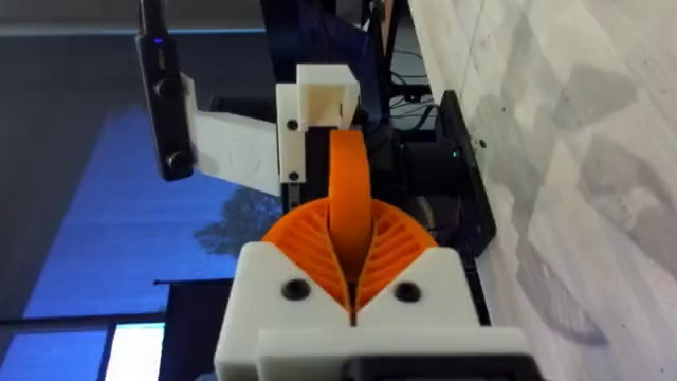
[request] How far is the point at (65, 234) beyond the white holder located at (322, 101) as seen from the camera? I need it in inches. Return JSON.
[reply] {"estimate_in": 79.1}
[request] How far is the point at (512, 96) beyond the point at (549, 87) as seen from the camera? I need it in inches. Return JSON.
[reply] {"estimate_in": 2.1}
[request] How far is the point at (53, 77) beyond the point at (632, 241) as seen from the camera? I need it in inches. Return JSON.
[reply] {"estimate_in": 99.6}
[request] How far is the point at (16, 234) beyond the point at (297, 151) as seen from the camera? I need it in inches. Return JSON.
[reply] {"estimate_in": 77.3}
[request] I need the actual distance from the white holder located at (322, 101) to the point at (549, 87), not the on-screen one. I need it in inches. Return JSON.
[reply] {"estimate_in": 6.5}
[request] how far is it the point at (53, 77) to the point at (512, 96)
I need it in inches. Return JSON.
[reply] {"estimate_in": 131.1}
